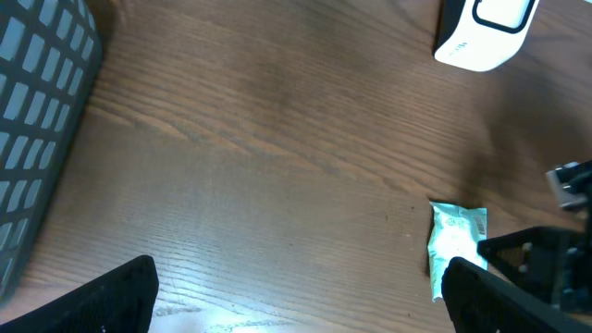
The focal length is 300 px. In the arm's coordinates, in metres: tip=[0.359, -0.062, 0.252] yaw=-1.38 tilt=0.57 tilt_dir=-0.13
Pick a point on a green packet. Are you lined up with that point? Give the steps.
Green packet: pixel (459, 231)
Going straight down, the gripper lands at: (252, 213)
Gap right in the picture ≈ 0.269 m
Gap up in the picture ≈ -0.025 m
Picture right, in the arm's axes = (cos(yaw), sin(yaw)) = (cos(-1.38), sin(-1.38)) = (0.190, -0.982)
Picture up, in the arm's axes = (-sin(yaw), cos(yaw)) = (0.982, 0.190)
Move = gap right × picture right + gap up × picture up = 0.269 × (0.190, -0.982) + (-0.025) × (0.982, 0.190) = (0.027, -0.269) m
New position = tip + move = (0.359, -0.062) + (0.027, -0.269) = (0.386, -0.331) m
Length of the move = √(0.027² + (-0.269)²) = 0.270 m
Lined up (within 0.02 m)? 0.270 ≥ 0.02, so no
